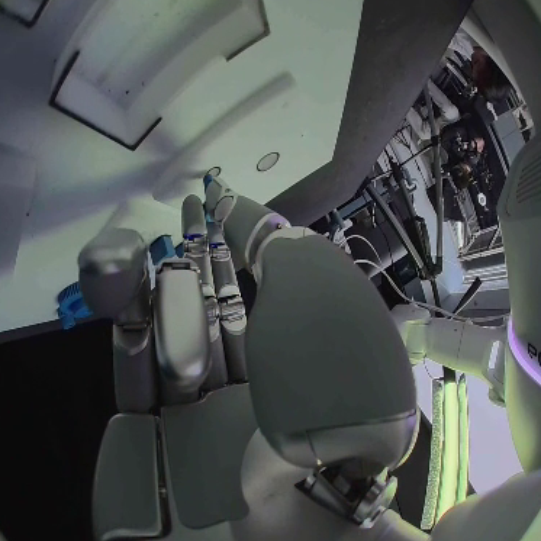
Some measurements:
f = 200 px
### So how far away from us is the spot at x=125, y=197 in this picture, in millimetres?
Around 105 mm.

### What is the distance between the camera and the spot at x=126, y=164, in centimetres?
It's about 8.5 cm away.

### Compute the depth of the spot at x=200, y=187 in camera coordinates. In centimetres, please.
13.9 cm, roughly.

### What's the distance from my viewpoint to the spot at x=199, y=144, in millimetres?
103 mm from the camera.

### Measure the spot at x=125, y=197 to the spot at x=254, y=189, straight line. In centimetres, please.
They're about 12.7 cm apart.

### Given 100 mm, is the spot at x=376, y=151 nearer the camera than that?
No

